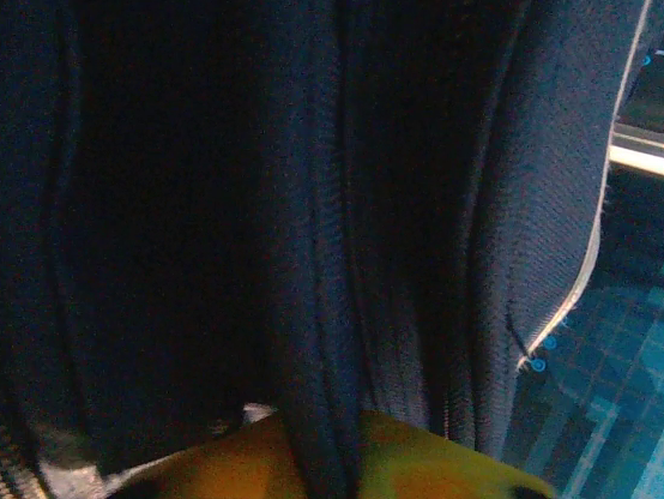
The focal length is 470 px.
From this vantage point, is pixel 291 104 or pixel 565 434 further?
pixel 565 434

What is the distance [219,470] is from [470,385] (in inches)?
1.94

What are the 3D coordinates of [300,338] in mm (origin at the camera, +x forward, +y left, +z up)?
(62, 4, -12)

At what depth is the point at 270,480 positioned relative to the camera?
0.209 ft

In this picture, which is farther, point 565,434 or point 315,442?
point 565,434

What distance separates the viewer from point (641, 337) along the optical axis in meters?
0.643

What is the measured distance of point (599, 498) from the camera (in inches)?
24.31

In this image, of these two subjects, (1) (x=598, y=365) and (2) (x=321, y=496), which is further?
(1) (x=598, y=365)

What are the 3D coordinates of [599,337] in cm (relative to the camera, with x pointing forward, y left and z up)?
(66.3, -38.4, -12.6)

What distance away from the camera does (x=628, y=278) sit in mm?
666

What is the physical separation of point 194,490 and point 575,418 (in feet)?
2.372

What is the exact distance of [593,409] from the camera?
0.645 m

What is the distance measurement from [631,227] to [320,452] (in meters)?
0.758

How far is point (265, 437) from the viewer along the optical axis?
0.075 meters

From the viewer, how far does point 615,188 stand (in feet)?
2.294

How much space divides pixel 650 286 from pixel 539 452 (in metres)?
0.283

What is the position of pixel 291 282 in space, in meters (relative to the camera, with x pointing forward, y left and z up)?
(0.061, 0.005, -0.004)

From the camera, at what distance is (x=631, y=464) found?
0.613m

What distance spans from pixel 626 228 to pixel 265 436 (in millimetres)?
752

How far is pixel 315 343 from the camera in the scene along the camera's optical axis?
0.204 feet
